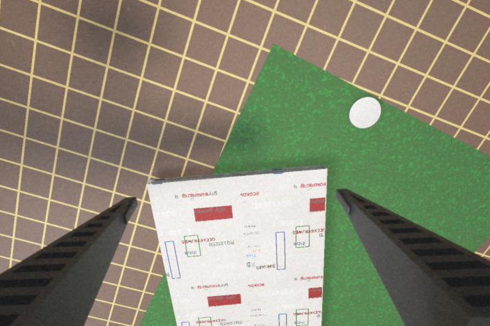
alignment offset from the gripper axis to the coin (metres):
0.107 right, 0.016 up
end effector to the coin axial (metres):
0.109
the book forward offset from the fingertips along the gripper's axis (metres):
0.098
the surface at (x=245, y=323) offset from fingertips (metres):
0.011 right, 0.209 down, 0.096 forward
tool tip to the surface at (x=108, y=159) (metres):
0.154
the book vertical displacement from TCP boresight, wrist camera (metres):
0.108 down
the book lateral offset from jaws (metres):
0.009 right
